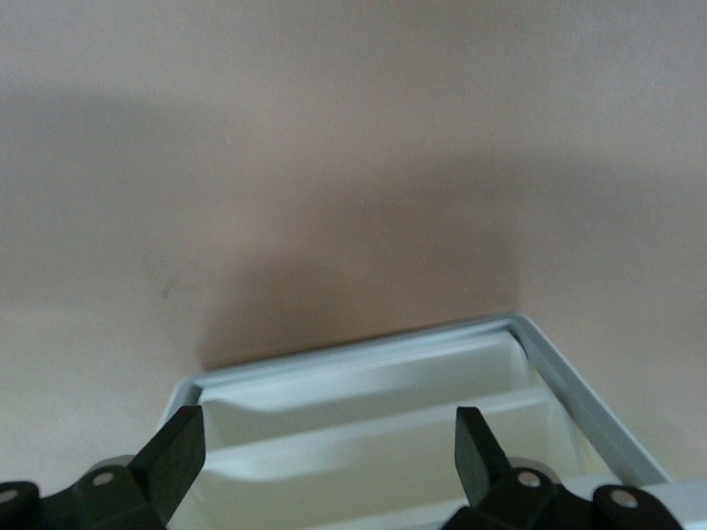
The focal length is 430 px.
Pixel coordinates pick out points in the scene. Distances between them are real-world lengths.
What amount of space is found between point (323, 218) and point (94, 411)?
0.26 m

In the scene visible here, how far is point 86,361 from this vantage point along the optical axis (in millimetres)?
342

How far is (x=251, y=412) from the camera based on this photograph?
1.125 feet

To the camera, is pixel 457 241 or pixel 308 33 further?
pixel 457 241

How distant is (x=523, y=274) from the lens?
0.34 metres

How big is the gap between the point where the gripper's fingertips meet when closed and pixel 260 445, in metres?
0.14

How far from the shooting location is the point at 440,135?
0.28 metres

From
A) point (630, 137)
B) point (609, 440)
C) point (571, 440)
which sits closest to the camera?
point (609, 440)

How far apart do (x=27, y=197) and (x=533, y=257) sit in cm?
36.0

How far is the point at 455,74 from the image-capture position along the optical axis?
267mm

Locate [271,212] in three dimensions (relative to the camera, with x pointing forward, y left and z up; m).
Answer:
(0.299, 0.060, 0.040)

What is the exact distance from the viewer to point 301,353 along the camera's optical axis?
1.155 feet

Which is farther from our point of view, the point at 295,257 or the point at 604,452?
the point at 295,257

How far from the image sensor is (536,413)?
10.98 inches

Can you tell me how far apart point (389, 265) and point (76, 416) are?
0.980 feet

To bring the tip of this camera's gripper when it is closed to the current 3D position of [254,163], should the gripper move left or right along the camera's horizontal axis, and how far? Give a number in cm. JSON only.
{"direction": "left", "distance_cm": 5.7}

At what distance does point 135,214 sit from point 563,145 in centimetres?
29.8

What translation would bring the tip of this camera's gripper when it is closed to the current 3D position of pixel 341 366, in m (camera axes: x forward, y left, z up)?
(0.172, 0.002, -0.013)

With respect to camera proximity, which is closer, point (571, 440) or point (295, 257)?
point (571, 440)

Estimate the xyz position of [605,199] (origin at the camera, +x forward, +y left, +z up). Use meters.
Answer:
(0.311, -0.182, 0.052)

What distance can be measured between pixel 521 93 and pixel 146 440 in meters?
0.41

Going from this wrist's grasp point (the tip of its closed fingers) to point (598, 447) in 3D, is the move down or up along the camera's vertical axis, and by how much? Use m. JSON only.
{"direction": "down", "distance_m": 0.040}

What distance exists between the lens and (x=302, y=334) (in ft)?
1.13

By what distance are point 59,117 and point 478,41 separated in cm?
26.3

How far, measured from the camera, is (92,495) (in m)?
0.10

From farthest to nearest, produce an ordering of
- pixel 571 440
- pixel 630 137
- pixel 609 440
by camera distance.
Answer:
pixel 630 137 > pixel 571 440 > pixel 609 440

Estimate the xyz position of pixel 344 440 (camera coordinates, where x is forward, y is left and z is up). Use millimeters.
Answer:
(273, 8, -109)
